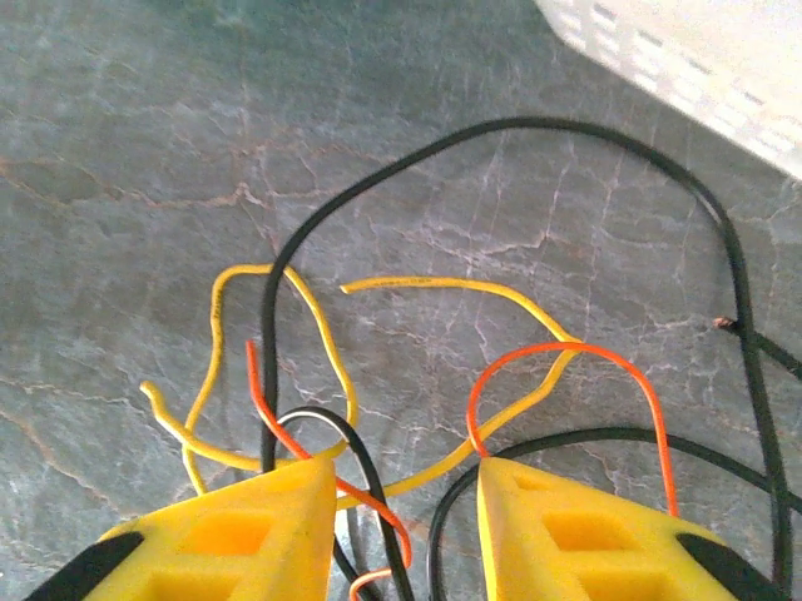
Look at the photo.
<question>In this wrist-cam shot, is the white perforated plastic basket at column 719, row 59 on the left or the right side of the fingers?</question>
<answer>right</answer>
<question>Please tell me the depth of the white perforated plastic basket at column 719, row 59 as seen from the camera.</question>
<answer>80 millimetres</answer>
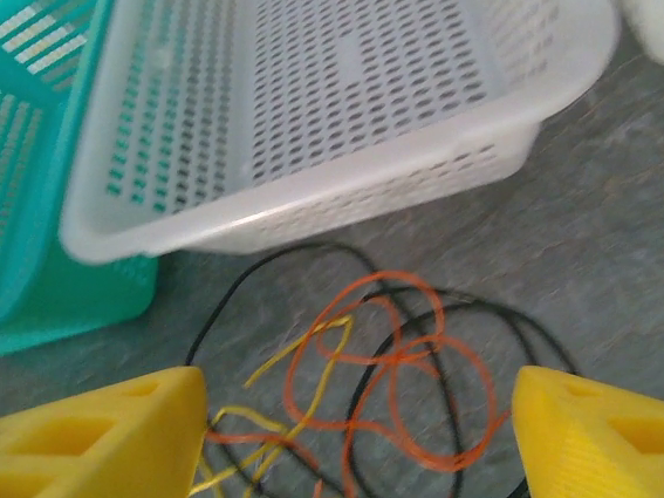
<question>In this wrist-cam shot, is the teal basket at column 40, row 297 on the left or the right side of the fingers?</question>
<answer>left</answer>
<question>Please tell me the depth of the teal basket at column 40, row 297 as seen from the camera.</question>
<answer>230 millimetres</answer>
